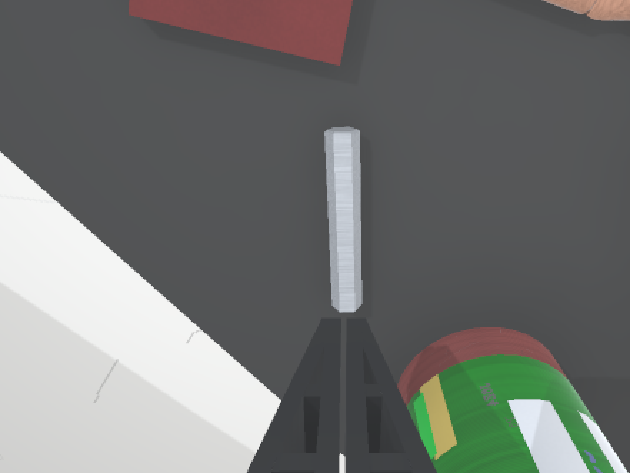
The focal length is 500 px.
the depth at the point at (550, 235)? Answer in inches. Format: JSON
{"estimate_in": 5.6}
What is the distance between the camera and the point at (495, 133)? Answer in inches. Format: JSON
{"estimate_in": 5.2}
Give the depth of the point at (29, 455) relative to the camera. Answer in inches. Format: JSON
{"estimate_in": 7.2}
What's the range from the camera to the point at (269, 252)? Answer in inches. Format: JSON
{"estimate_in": 5.9}
Looking at this photo, what's the depth of the point at (293, 216)? Answer in inches. Format: JSON
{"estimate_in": 5.7}
Where along the depth axis is the point at (259, 362), counting from the camera? Answer in inches. Format: JSON
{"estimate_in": 6.5}
